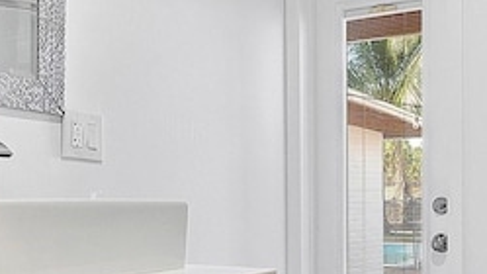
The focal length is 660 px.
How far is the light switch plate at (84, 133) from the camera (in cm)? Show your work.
Edges: (82, 111), (82, 161)
Physical size ≈ 13.2 cm
Size in the image = 161 − 111 = 50 px
Depth = focal length × physical size / size in the image = 660 × 13.2 / 50 = 174.2 cm
